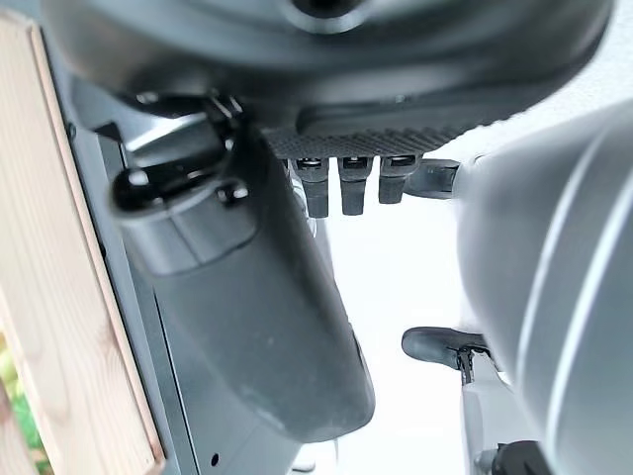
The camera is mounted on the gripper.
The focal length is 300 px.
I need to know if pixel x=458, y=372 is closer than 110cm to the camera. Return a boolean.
True
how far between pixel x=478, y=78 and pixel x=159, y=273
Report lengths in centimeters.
6.8cm
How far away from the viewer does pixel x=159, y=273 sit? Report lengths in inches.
2.2in
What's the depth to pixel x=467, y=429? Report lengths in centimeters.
39.1cm
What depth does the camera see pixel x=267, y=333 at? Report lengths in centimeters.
6.6cm
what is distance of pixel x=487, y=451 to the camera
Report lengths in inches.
13.5in
